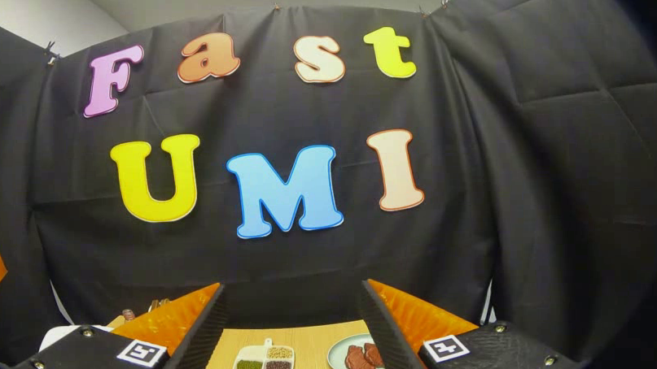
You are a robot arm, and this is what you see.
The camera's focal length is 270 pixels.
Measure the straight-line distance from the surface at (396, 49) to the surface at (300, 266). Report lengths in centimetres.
101.8 centimetres
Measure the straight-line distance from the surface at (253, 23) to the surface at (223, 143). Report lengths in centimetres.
58.2 centimetres
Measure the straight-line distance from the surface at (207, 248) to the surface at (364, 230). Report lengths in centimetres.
51.2 centimetres
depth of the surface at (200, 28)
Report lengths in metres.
0.786 metres
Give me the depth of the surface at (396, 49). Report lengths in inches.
37.0 inches
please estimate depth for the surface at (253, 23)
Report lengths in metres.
0.823 metres
